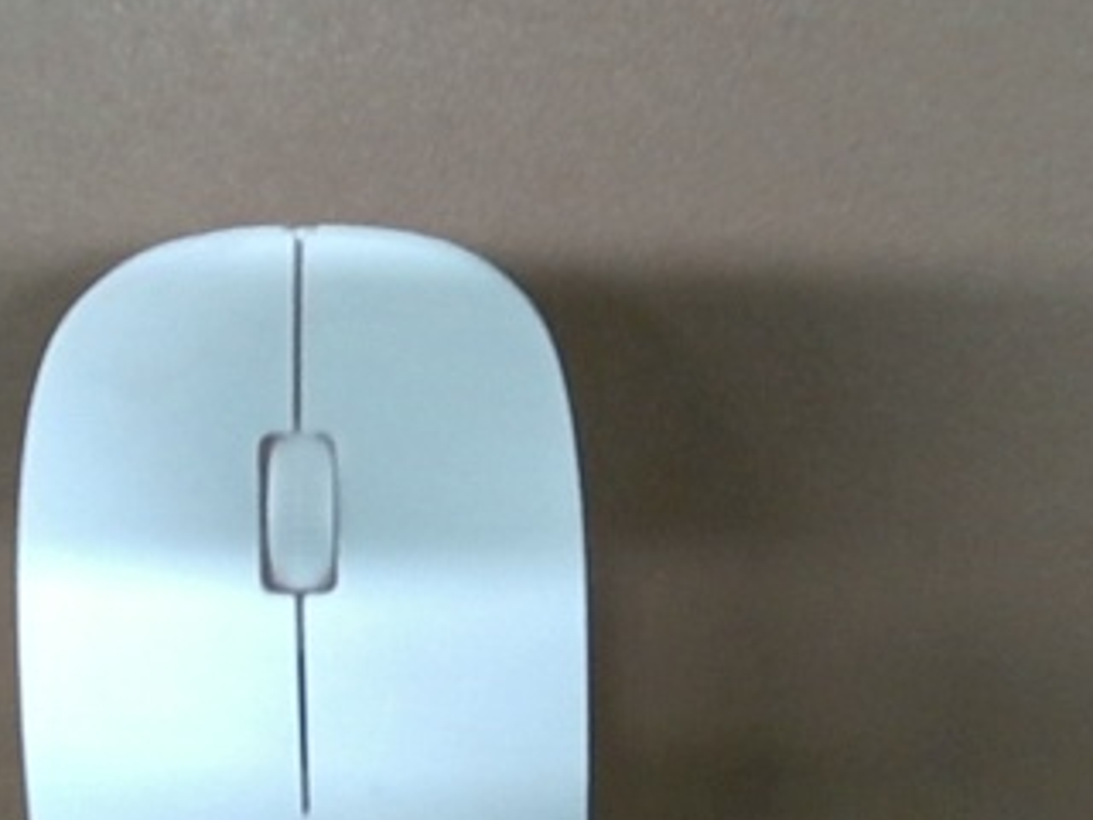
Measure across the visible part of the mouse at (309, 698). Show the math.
Real size: about 5.8 cm
Edge pixels: (22, 698), (585, 698)
Size in the image = 585 - 22 = 563 px
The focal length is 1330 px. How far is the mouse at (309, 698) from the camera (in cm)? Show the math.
Depth = focal length * real size / size in the image = 1330 * 5.8 / 563 = 13.7 cm
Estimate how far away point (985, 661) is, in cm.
15.4
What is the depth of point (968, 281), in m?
0.144
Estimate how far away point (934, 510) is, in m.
0.150
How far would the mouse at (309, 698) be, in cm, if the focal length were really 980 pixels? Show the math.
Depth = focal length * real size / size in the image = 980 * 5.8 / 563 = 10.1 cm
